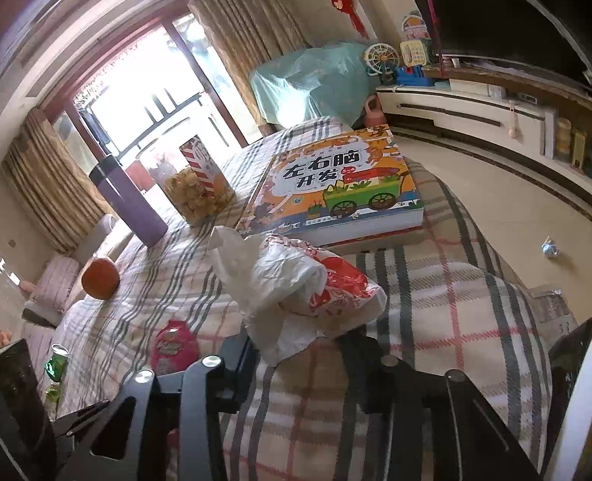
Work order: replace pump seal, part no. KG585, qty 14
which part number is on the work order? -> KG585
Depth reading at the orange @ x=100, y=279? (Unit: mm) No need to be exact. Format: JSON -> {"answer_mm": 339}
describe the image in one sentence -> A black two-fingered gripper is at a crumpled white and red plastic bag on a plaid-covered table in a living room, with a thick colorful book, a bottle, a snack container and a round fruit nearby.
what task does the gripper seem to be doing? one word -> Grasping
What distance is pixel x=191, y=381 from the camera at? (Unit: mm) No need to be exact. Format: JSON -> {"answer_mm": 58}
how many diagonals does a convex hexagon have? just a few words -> Nine diagonals
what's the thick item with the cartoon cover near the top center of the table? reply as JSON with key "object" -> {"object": "book"}
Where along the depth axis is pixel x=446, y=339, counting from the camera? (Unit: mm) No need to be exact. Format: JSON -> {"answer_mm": 88}
